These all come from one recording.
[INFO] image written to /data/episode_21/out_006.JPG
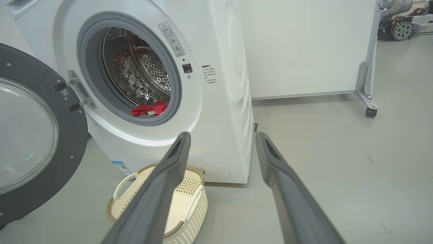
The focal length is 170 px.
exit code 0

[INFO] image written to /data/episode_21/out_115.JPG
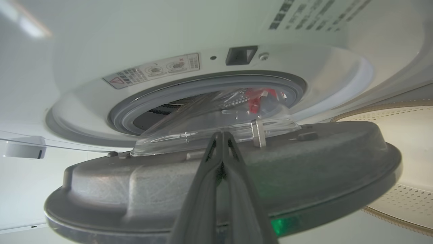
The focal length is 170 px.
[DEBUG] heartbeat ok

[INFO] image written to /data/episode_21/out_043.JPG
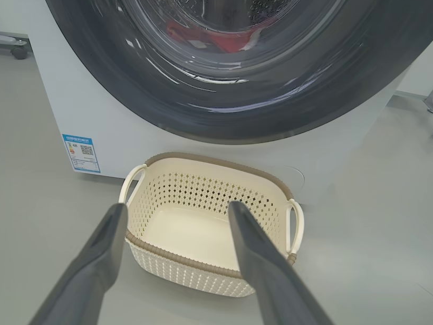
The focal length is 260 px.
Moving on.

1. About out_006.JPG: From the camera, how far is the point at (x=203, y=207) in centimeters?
52.3 centimetres.
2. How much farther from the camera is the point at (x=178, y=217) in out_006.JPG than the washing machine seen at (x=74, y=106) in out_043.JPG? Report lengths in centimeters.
13.3 centimetres.
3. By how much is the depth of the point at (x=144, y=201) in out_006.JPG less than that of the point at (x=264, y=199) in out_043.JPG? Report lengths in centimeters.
46.3 centimetres.
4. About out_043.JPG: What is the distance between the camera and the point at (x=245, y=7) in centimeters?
41.5 centimetres.
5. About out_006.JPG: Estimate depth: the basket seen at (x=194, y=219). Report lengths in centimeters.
47.7 centimetres.
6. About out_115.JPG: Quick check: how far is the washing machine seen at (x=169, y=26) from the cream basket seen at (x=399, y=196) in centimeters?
55.8 centimetres.
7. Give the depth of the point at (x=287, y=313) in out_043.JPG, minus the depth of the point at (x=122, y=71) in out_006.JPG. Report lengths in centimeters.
-54.0 centimetres.
